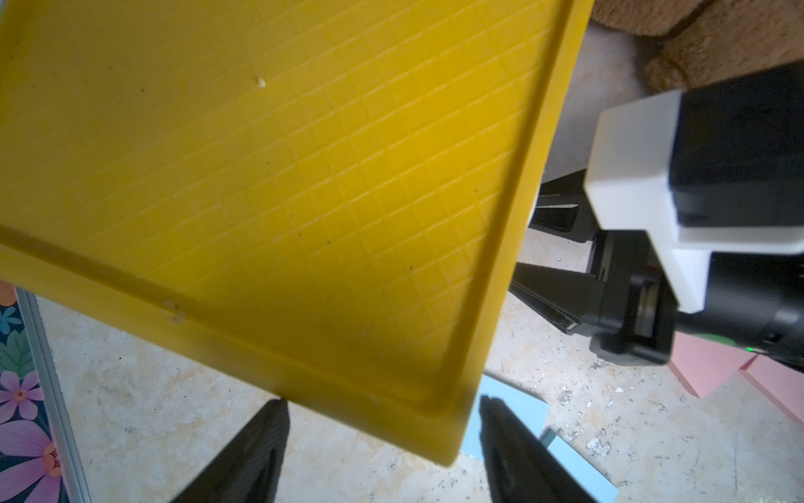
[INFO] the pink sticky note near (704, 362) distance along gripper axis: 5.8 inches.
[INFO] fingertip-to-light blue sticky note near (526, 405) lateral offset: 5.7 inches to the right.
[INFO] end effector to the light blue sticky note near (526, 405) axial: 5.2 inches.
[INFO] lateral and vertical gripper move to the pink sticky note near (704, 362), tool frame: 12.9 inches to the right; 5.4 inches down.
